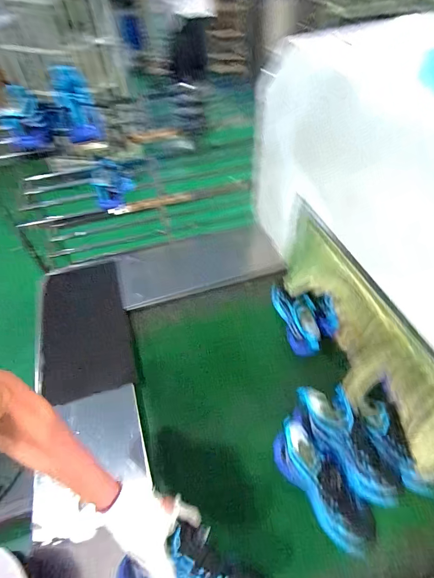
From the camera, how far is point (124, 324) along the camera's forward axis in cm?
95.3

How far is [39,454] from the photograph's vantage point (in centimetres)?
43.0

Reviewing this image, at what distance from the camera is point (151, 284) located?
1.005 metres

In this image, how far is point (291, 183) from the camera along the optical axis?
1.243 metres

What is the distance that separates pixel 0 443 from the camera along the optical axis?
16.51 inches

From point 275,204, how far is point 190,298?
0.632 m

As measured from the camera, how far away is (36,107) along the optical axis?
0.890m

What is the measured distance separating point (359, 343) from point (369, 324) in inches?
2.19

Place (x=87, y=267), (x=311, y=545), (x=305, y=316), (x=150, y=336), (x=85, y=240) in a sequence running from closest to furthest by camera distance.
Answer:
1. (x=311, y=545)
2. (x=305, y=316)
3. (x=150, y=336)
4. (x=87, y=267)
5. (x=85, y=240)

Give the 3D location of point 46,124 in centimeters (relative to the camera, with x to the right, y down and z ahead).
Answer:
(-47.9, -46.1, 89.5)

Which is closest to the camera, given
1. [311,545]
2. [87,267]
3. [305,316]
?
[311,545]

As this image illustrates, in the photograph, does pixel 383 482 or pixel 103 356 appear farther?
pixel 103 356

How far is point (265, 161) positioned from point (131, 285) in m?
0.672

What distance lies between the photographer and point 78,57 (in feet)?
7.310

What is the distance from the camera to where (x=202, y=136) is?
1165mm

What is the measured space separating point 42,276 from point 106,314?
0.969 feet

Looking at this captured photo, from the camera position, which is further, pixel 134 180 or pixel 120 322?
pixel 134 180

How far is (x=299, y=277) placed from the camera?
2.983ft

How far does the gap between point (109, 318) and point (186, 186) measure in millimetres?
582

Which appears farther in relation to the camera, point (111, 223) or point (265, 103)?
point (111, 223)

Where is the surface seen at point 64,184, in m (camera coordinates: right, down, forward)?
(-0.569, -0.389, 1.189)

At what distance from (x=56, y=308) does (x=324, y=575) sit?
981 millimetres

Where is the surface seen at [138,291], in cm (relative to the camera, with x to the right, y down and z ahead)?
(-24.4, 1.0, 98.2)
